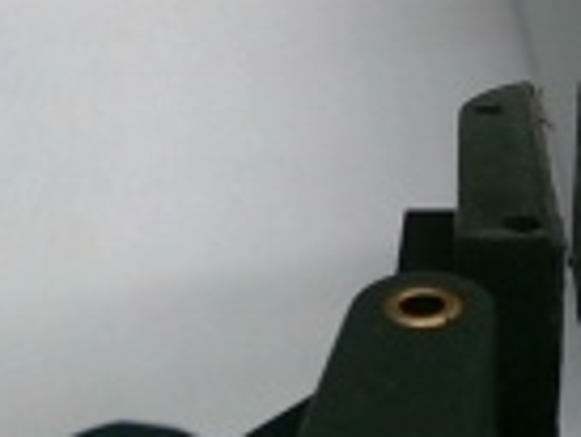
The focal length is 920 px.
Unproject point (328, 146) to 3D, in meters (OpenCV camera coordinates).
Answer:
(0.010, -0.018, 0.228)

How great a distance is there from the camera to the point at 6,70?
9.75 inches

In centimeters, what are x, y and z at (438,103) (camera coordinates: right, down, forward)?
(3.8, -2.9, 23.2)

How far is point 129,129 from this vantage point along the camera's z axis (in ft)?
0.772

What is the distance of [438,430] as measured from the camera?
59 mm

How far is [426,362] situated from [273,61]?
186mm

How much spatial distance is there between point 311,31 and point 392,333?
0.188 metres

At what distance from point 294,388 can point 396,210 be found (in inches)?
1.86

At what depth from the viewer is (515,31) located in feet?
0.794

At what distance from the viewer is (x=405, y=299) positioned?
0.240 feet

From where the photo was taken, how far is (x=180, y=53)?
247mm

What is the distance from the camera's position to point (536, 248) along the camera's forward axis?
0.077 m

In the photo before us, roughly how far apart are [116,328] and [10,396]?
0.076ft

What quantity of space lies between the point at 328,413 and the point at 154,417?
141 millimetres

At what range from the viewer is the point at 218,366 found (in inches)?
7.94

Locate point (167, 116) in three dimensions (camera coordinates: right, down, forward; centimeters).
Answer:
(-2.9, -2.6, 23.7)

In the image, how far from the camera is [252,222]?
21.9 cm
